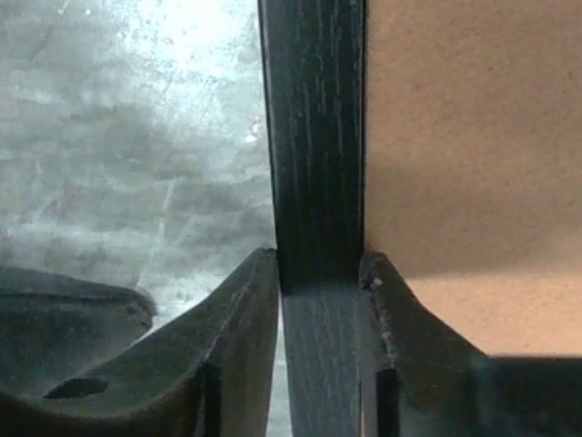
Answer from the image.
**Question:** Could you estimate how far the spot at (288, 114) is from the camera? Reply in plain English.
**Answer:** The z-distance from the camera to the spot at (288, 114) is 137 millimeters.

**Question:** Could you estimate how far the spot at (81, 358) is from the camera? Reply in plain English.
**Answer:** The z-distance from the camera to the spot at (81, 358) is 187 millimeters.

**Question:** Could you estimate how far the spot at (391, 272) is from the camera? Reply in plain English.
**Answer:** The z-distance from the camera to the spot at (391, 272) is 124 millimeters.

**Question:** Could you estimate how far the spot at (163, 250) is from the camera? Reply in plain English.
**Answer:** The z-distance from the camera to the spot at (163, 250) is 179 millimeters.

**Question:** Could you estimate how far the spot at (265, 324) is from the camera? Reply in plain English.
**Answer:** The z-distance from the camera to the spot at (265, 324) is 134 millimeters.

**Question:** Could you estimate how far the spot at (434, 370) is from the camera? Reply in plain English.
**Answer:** The z-distance from the camera to the spot at (434, 370) is 79 millimeters.

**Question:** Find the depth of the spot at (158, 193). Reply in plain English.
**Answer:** In camera coordinates, the spot at (158, 193) has a depth of 169 millimeters.

